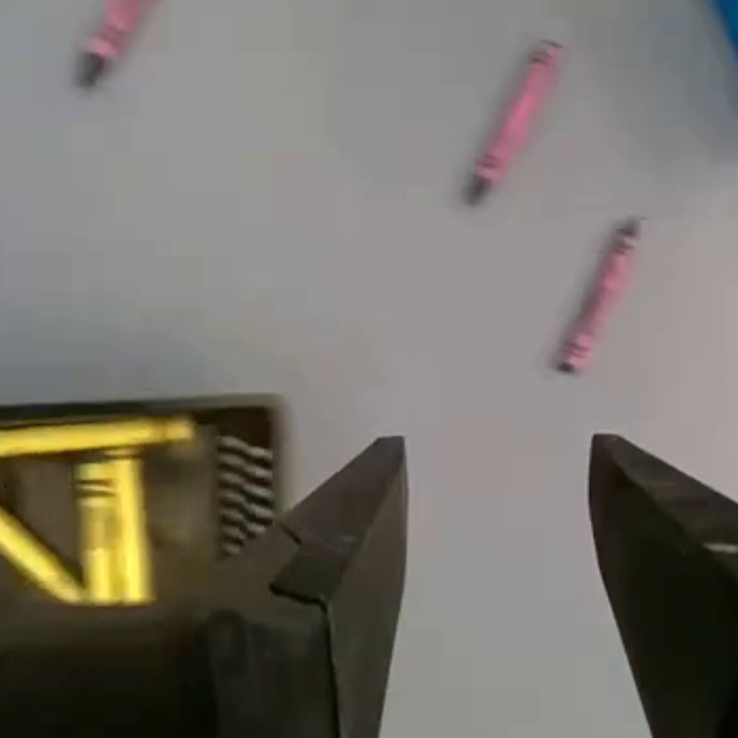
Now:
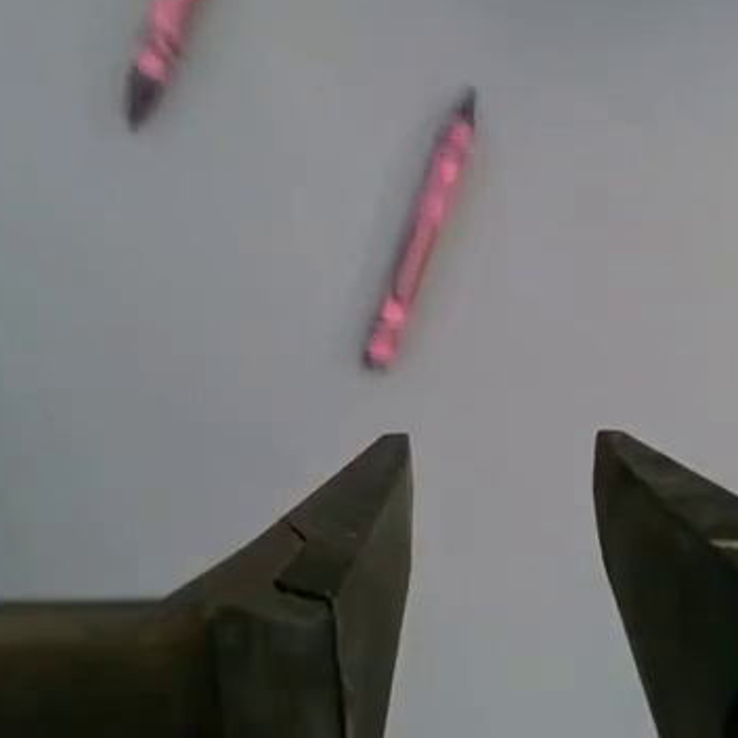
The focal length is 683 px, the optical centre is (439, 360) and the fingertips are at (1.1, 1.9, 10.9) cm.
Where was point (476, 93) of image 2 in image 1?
[639, 223]
